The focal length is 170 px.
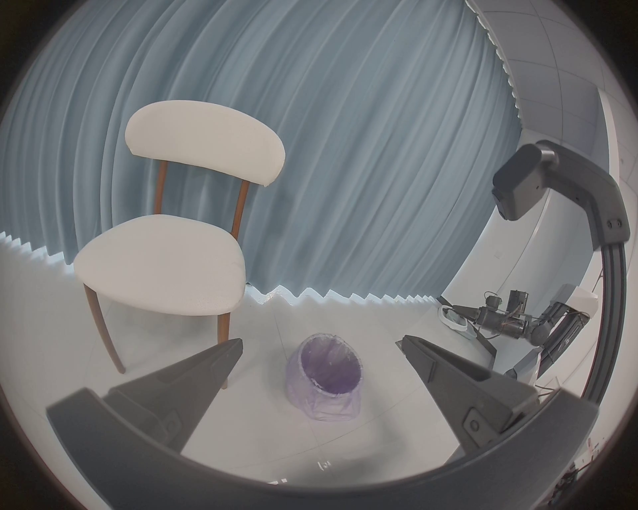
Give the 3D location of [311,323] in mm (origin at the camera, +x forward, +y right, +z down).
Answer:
(959, -41, 390)

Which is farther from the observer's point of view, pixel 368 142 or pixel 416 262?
pixel 416 262

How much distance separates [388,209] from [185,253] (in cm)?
101.3

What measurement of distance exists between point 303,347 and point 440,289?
88.06 inches

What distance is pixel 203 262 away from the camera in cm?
37.7

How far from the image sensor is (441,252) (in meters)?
1.483

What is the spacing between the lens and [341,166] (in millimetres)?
759

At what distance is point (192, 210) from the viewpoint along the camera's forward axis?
61.2cm

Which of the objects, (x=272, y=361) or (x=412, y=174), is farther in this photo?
(x=412, y=174)

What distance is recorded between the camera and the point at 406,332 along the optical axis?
120.4cm

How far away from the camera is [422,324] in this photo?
1.404 meters

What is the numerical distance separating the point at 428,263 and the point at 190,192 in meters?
1.834

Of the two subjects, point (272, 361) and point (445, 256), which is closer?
point (272, 361)

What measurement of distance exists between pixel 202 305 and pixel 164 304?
0.078 m

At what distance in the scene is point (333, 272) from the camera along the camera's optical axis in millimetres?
1093

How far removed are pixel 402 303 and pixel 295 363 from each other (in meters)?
1.484

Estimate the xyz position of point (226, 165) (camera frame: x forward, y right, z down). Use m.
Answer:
(0.457, -0.284, -0.280)

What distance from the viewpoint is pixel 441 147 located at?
33.03 inches

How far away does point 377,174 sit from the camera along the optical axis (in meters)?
0.839

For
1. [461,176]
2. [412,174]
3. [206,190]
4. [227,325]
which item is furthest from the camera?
[461,176]

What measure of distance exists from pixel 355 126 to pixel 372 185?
32.0cm

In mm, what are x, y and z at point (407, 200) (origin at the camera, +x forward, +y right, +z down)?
(956, 544, -344)

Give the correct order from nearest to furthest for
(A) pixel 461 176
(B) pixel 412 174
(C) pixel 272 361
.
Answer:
(C) pixel 272 361 < (B) pixel 412 174 < (A) pixel 461 176
